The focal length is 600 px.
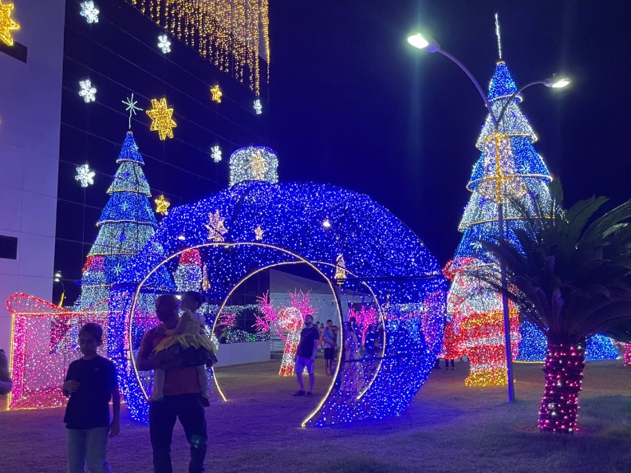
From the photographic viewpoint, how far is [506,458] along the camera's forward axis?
6680 mm

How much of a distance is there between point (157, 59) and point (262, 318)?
12.1 m

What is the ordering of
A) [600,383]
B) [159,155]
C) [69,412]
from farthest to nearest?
1. [159,155]
2. [600,383]
3. [69,412]

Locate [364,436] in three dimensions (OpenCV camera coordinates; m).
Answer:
(0.65, 2.65, 8.01)

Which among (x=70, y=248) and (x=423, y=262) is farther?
(x=70, y=248)

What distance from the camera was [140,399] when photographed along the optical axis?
30.7ft

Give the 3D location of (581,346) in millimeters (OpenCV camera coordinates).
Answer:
(3732, 1546, 8481)

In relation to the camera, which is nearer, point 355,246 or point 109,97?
point 355,246

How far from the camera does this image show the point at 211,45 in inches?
1057

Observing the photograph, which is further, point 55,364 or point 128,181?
point 128,181

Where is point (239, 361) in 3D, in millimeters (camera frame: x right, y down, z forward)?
(-3147, 5196, 25142)

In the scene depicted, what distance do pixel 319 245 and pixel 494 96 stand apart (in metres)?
12.5

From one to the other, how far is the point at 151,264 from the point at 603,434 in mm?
6964

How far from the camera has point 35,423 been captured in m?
10.0

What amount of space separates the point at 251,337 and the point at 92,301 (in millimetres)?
9804

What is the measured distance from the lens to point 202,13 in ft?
84.8

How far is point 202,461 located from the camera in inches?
209

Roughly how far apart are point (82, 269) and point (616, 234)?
15.3 meters

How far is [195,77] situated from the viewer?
2597 cm

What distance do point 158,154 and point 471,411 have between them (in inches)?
663

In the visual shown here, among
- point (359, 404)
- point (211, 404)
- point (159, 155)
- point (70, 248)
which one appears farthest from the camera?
point (159, 155)

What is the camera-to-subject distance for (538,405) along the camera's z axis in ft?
34.7

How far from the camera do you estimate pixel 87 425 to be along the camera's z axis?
4.52 meters
